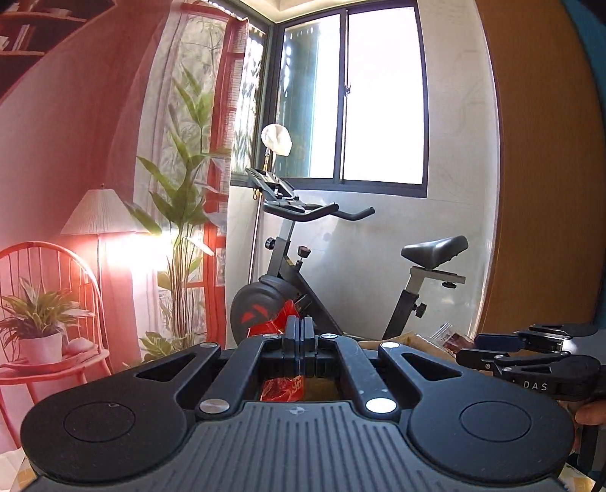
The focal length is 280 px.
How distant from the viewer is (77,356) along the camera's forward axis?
592 millimetres

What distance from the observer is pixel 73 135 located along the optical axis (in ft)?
1.651

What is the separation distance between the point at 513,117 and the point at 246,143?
1519 mm

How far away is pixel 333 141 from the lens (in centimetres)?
152.6

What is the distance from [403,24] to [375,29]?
0.193 m

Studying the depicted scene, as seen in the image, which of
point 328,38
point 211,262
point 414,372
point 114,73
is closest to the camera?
point 414,372

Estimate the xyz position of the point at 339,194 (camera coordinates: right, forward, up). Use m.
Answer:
(0.203, 1.363, 0.301)

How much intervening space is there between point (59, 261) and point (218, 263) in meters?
0.592

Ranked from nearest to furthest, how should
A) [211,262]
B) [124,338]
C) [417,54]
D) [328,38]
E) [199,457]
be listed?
[199,457] → [124,338] → [211,262] → [417,54] → [328,38]

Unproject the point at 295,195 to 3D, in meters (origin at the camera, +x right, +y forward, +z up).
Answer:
(-0.014, 1.268, 0.274)

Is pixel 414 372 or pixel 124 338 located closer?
pixel 414 372

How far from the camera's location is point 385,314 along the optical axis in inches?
50.35

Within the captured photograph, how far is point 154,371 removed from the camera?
0.074 m

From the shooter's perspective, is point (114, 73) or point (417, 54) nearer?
point (114, 73)

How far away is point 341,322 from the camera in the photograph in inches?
56.26

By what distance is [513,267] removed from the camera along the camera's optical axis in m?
0.484

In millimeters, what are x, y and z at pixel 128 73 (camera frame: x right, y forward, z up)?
(-490, 579, 525)

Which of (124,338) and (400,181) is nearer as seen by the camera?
(124,338)

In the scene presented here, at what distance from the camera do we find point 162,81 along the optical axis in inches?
26.98

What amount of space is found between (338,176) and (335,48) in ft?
2.942

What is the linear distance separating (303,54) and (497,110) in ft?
5.300

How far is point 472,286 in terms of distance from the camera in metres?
1.029

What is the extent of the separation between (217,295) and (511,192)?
100.0 centimetres
